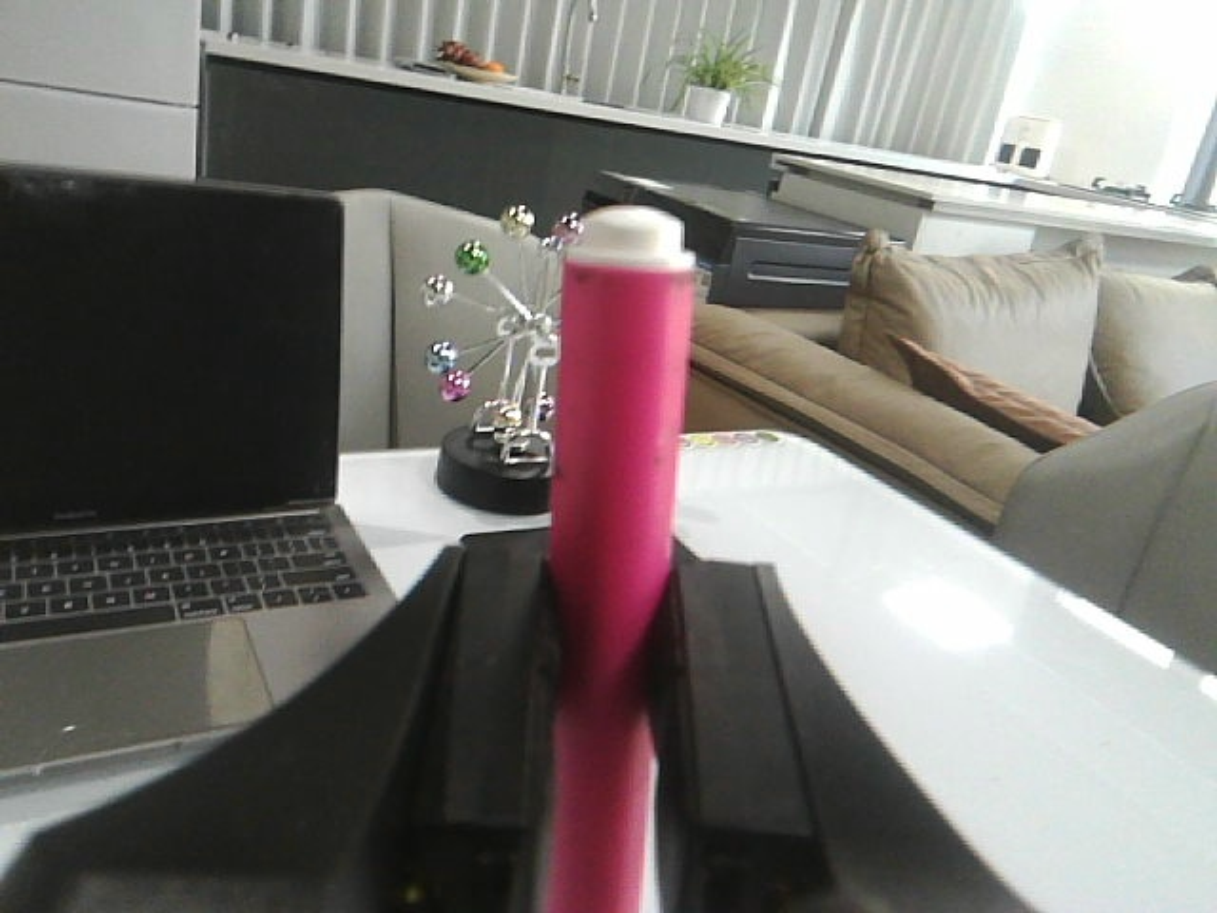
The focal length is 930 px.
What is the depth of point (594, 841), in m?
0.12
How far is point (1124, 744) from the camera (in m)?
0.55
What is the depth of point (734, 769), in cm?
7.7
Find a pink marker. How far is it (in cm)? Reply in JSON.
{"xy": [628, 276], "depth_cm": 9.4}
